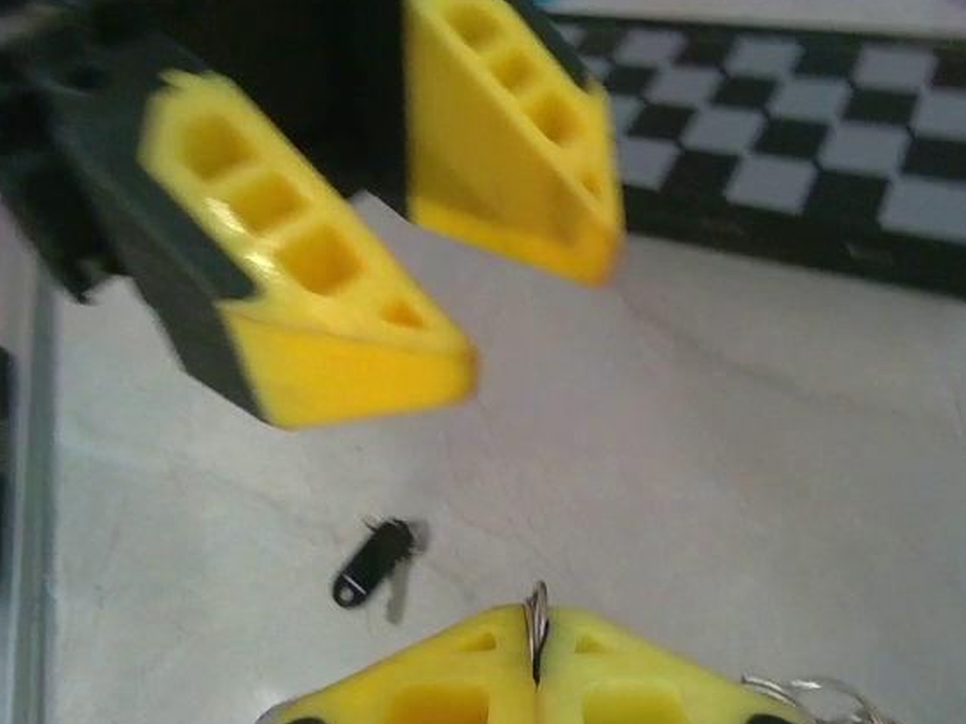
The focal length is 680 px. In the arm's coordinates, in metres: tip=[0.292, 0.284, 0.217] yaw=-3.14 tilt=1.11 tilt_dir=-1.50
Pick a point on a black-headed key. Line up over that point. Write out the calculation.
Black-headed key: pixel (375, 562)
Going straight down, the gripper lands: below the image
Error right in the image ≈ -0.106 m
Error up in the image ≈ 0.104 m
Image right, in the arm's axes = (cos(yaw), sin(yaw)) = (cos(-3.14), sin(-3.14)) = (-1.000, -0.002)
Image up, in the arm's axes = (-sin(yaw), cos(yaw)) = (0.002, -1.000)
Move = error right × image right + error up × image up = -0.106 × (-1.000, -0.002) + 0.104 × (0.002, -1.000) = (0.106, -0.104) m
Goal = tip + move = (0.292, 0.284) + (0.106, -0.104) = (0.398, 0.180) m
Distance to move = √(0.106² + (-0.104)²) = 0.148 m
Lined up before moving (within 0.02 m)? 0.148 ≥ 0.02, so no
